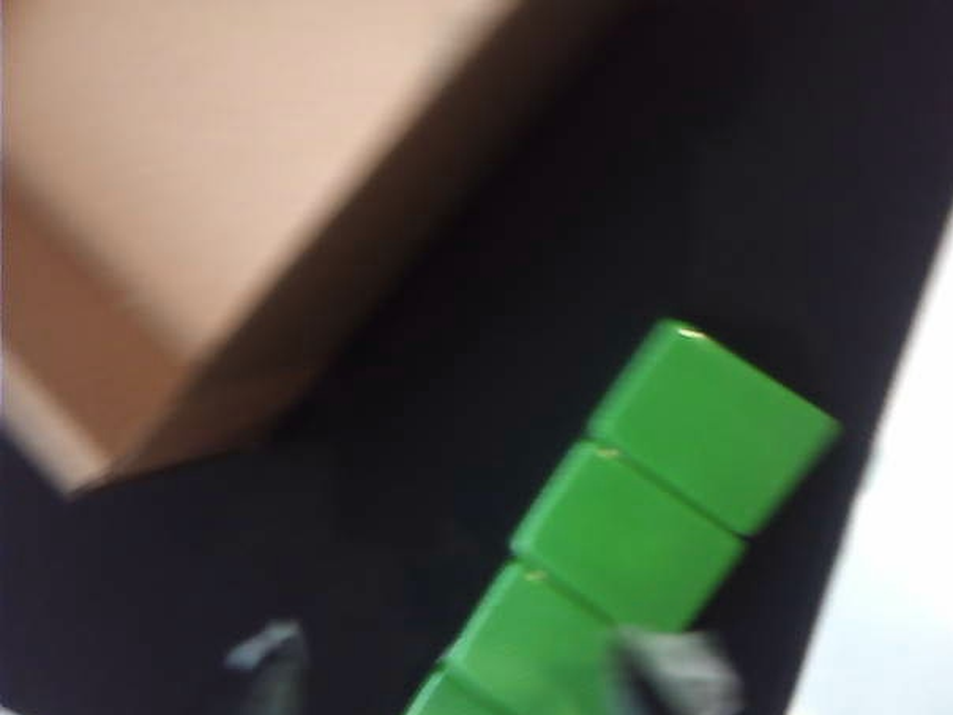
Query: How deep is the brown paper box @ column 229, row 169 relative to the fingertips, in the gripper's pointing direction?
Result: 14.9 centimeters.
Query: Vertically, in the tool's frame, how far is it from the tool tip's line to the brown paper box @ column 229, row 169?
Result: 3.1 centimeters up in the wrist view.
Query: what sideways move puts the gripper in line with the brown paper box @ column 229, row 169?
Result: About 7.7 centimeters to the left, I think.
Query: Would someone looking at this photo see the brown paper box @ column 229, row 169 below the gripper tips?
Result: No.
